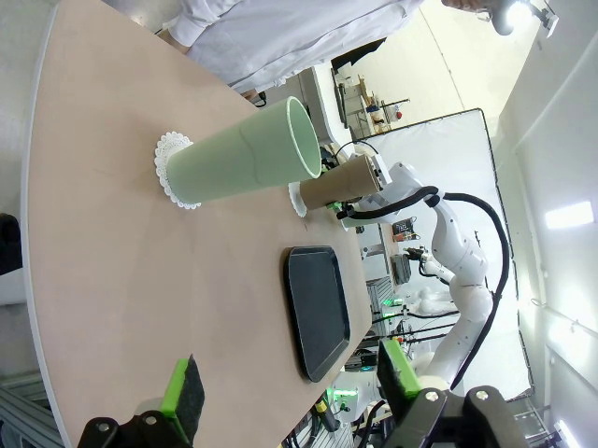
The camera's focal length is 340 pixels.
The mint cup at (271, 149) width?
Answer: Probably around 3 inches.
Actual length of the mint cup at (271, 149), please.
Answer: About 7 inches, I think.
